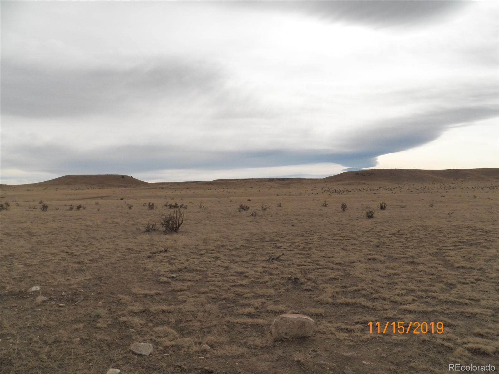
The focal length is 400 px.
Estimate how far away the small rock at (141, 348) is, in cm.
388.0
